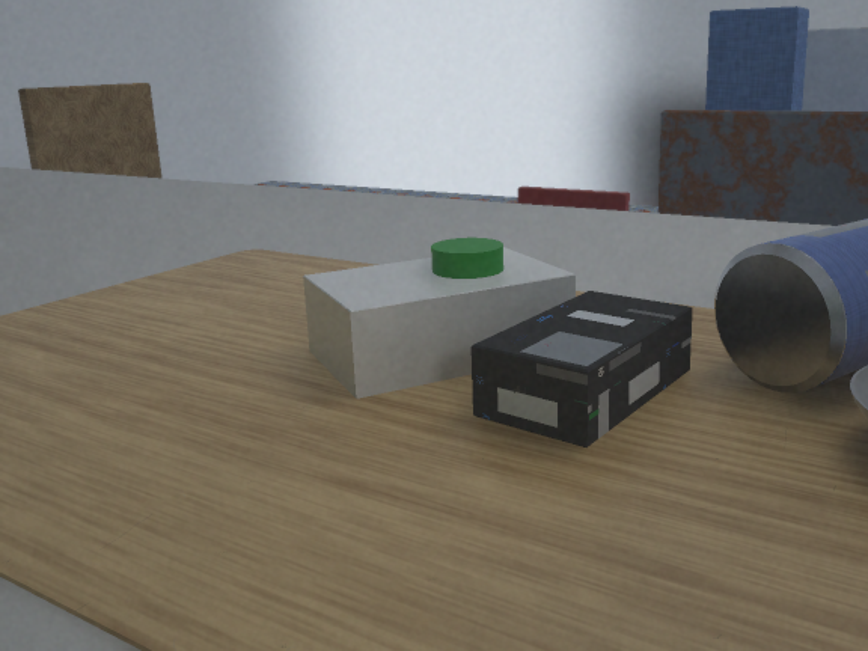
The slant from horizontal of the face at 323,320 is 90°.
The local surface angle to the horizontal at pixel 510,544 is 0°.
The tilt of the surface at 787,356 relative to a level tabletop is 90°.
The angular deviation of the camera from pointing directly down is 72°.
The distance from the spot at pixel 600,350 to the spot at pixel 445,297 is 3.3 inches.
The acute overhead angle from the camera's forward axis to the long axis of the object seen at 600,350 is 40°.
